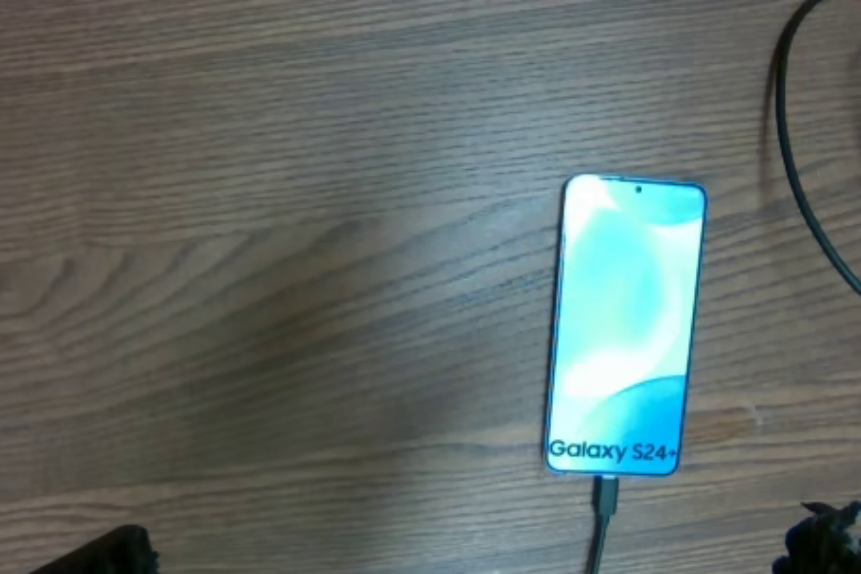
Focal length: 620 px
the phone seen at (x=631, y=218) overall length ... 0.16 m
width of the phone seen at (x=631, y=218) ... 0.07 m
